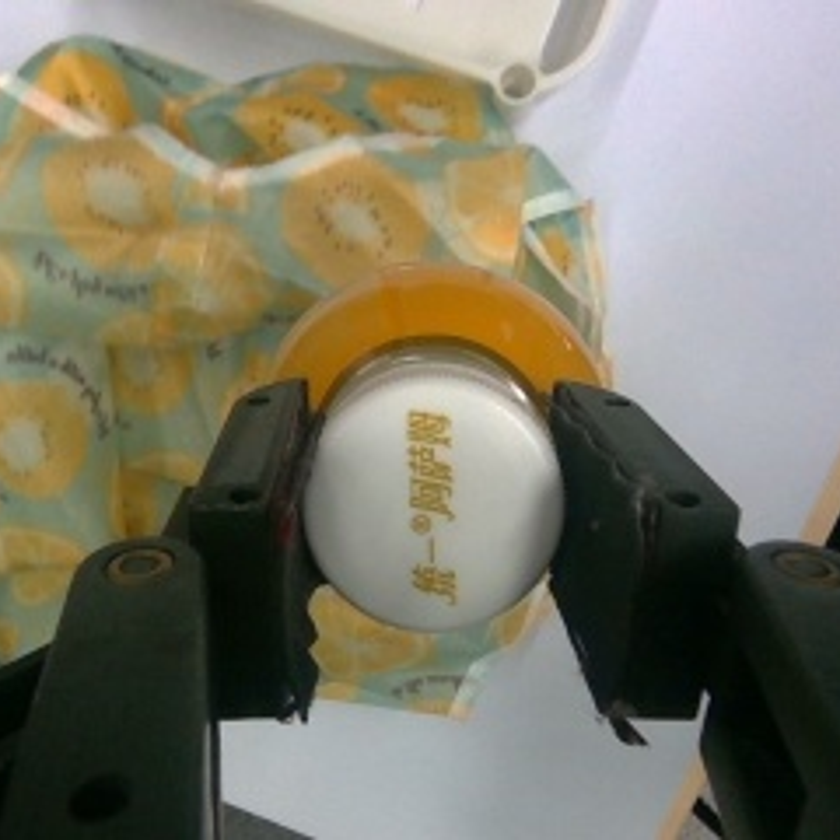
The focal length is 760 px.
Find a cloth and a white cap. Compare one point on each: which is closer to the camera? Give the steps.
Cloth: at (141, 204), depth ~ 23.9 cm
White cap: at (435, 481), depth ~ 9.1 cm
Depths: 9.1 < 23.9
Closer to the camera: white cap
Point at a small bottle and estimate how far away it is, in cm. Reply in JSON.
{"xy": [439, 323], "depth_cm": 11.7}
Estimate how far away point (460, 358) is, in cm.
9.4
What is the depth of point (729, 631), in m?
0.073
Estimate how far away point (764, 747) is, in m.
0.067
